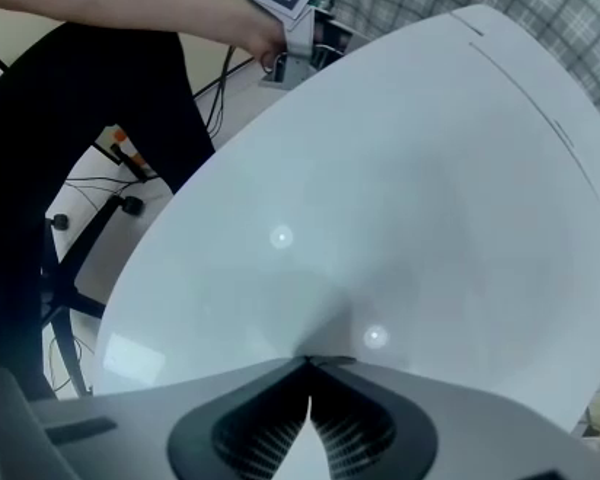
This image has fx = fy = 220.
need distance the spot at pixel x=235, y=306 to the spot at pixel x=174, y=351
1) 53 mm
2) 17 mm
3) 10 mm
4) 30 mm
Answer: 1
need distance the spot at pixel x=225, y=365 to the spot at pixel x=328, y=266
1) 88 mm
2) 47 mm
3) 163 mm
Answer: 1
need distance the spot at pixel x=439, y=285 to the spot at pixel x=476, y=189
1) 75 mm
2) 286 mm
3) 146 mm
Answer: 1
